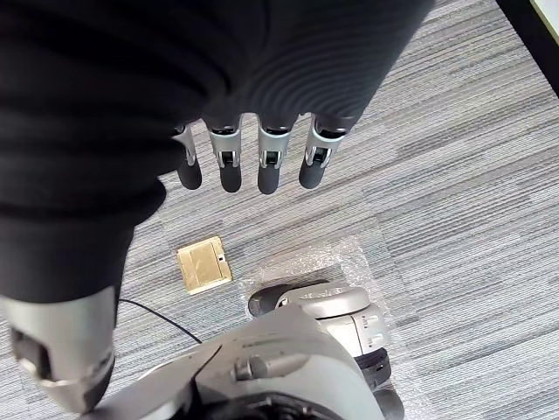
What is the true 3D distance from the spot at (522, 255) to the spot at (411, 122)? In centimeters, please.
~37.6 centimeters

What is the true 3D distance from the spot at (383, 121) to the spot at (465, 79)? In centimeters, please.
~21.0 centimeters

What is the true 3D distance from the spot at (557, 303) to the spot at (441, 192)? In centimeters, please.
~33.9 centimeters

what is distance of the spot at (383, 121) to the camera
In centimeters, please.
~61.7 centimeters

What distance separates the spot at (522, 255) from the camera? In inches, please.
~22.3 inches

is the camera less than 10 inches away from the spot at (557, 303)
no

